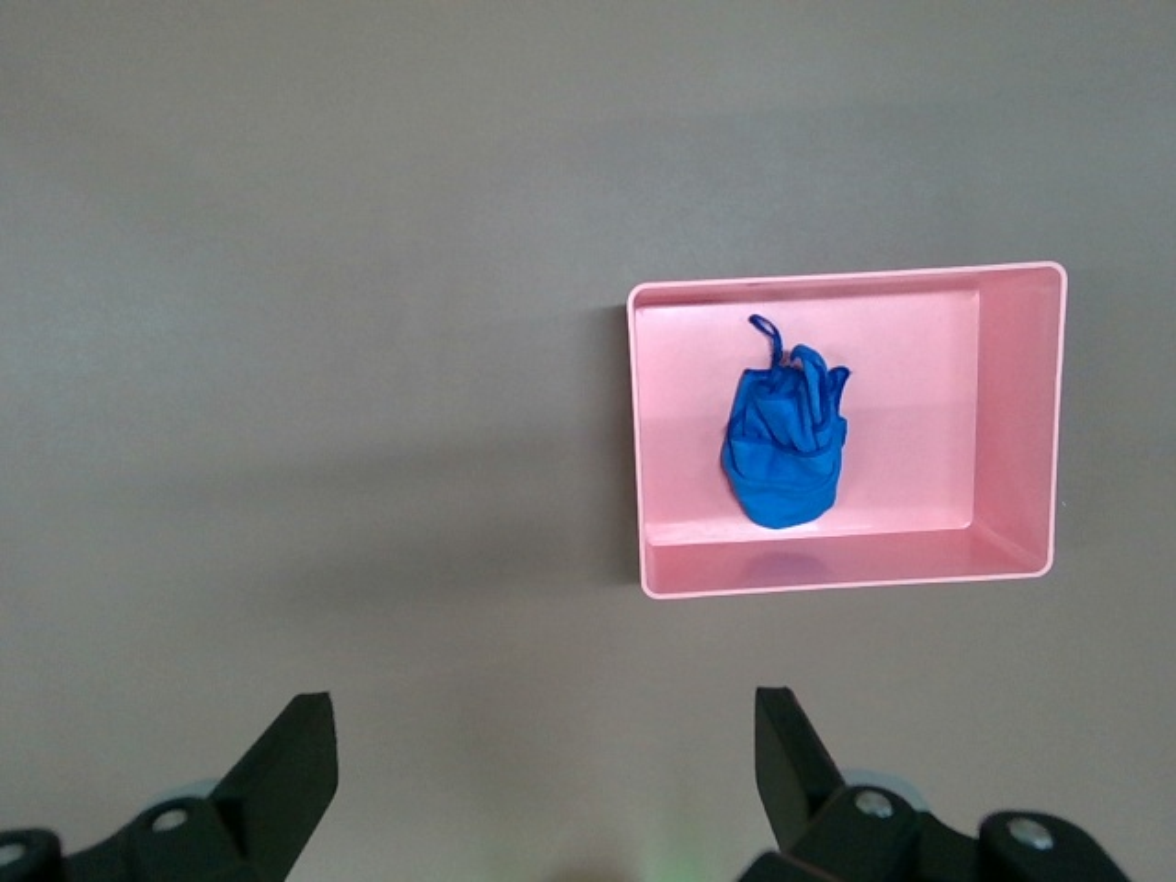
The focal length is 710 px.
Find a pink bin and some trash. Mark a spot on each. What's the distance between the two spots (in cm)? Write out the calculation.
Pink bin: pixel (1020, 432), depth ≈ 56.9 cm
Trash: pixel (785, 443), depth ≈ 60.5 cm
Difference across the image ≈ 18.1 cm
Depth difference = 60.5 - 56.9 = 3.6 cm
Straight-line distance = √(difference across the image² + depth difference²) = √(18.1² + 3.6²) = 18.5 cm
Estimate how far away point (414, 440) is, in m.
0.636
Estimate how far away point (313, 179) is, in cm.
59.8
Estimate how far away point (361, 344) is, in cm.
62.2
